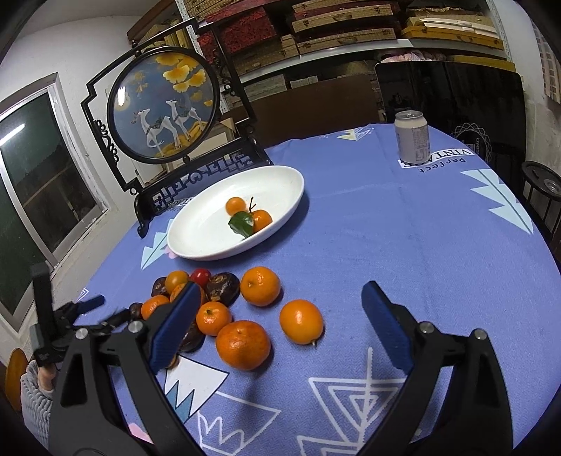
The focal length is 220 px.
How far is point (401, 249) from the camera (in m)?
0.208
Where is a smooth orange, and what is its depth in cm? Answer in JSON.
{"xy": [242, 342], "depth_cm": 14.9}
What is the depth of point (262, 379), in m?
0.149
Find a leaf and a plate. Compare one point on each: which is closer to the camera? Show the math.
Leaf: at (240, 222), depth ≈ 26.9 cm
Plate: at (201, 233), depth ≈ 36.6 cm
Depths: 26.9 < 36.6
Closer to the camera: leaf
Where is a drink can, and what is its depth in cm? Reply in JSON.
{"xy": [412, 127], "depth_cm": 28.6}
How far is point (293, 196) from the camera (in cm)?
34.0
